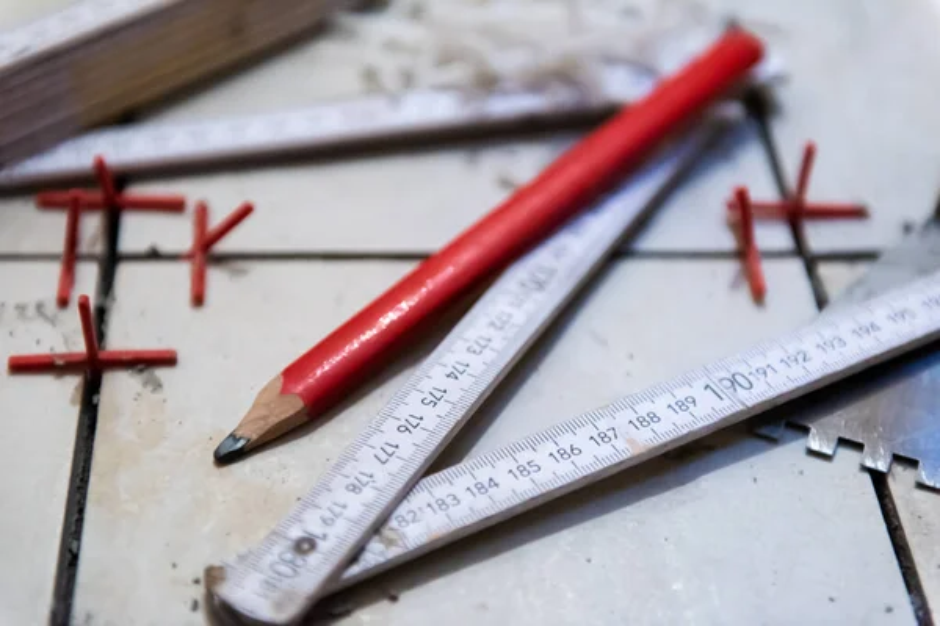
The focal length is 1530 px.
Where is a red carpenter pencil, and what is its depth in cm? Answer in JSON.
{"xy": [488, 244], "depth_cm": 35.2}
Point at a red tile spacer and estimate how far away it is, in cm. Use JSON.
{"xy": [90, 354], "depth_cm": 33.4}
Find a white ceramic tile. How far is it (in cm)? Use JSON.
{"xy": [527, 567], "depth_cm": 31.5}
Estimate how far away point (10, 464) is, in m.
0.32
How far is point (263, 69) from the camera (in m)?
0.41
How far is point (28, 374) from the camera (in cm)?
33.6
